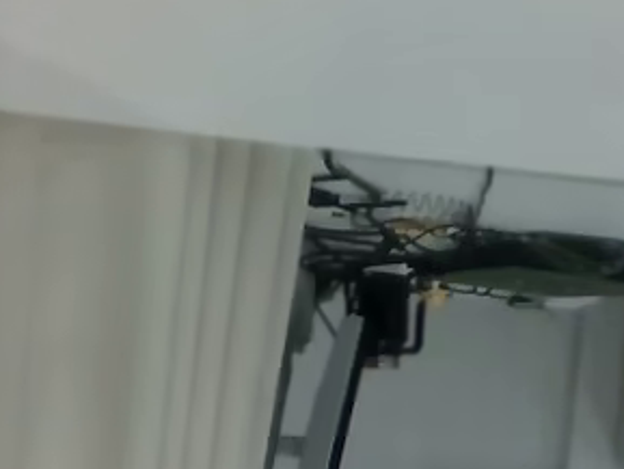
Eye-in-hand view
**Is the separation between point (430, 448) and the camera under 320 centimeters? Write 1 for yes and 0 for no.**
1

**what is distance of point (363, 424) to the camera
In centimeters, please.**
239.5

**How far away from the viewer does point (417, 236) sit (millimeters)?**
1487

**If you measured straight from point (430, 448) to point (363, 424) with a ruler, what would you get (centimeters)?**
13.1

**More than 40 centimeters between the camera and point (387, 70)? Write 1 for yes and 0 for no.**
1

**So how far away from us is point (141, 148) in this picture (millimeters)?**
629

